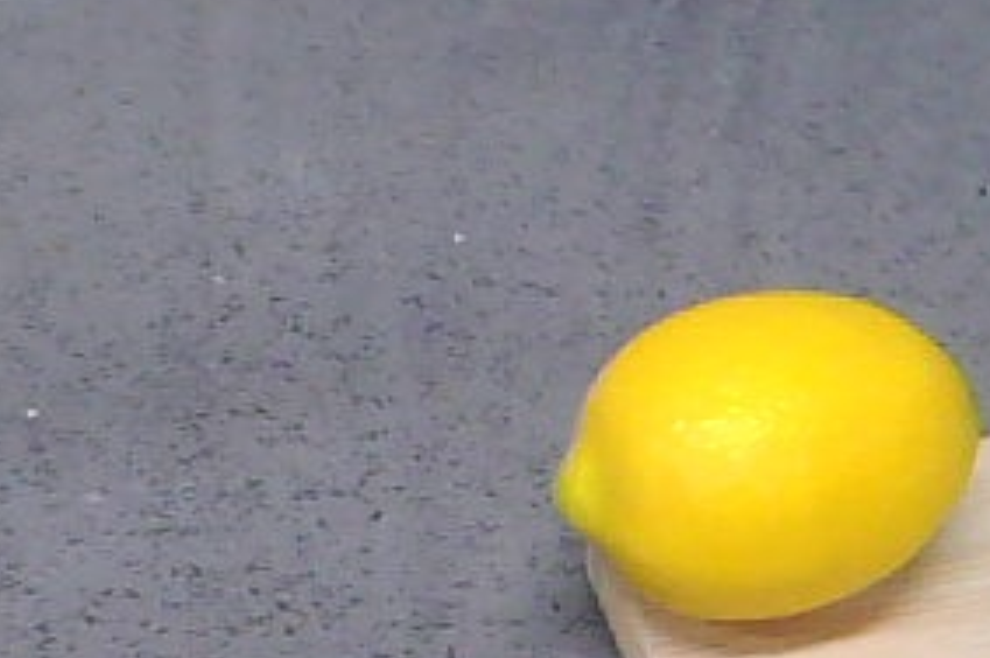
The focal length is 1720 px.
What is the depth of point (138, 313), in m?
0.479
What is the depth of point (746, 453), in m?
0.321
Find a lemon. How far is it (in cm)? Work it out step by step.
Location: (774, 446)
Endpoints: (634, 586), (902, 318)
Size in pixels = sqrt((902 - 634)^2 + (586 - 318)^2) = 379 px
Actual size ≈ 7.6 cm
Distance = focal length * actual size / size in pixels = 1720 * 7.6 / 379 = 34.5 cm
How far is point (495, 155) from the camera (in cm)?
54.6
